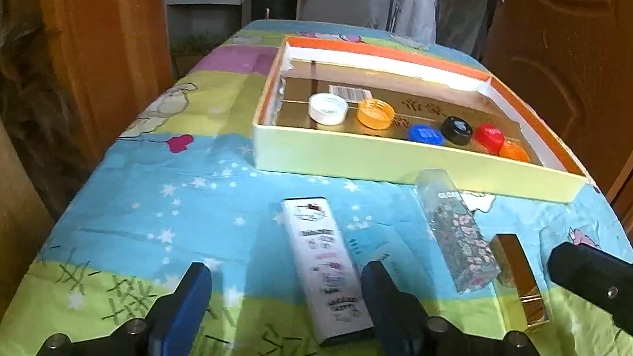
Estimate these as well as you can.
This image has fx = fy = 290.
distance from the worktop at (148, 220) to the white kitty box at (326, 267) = 10.0cm
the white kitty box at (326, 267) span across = 2.6cm
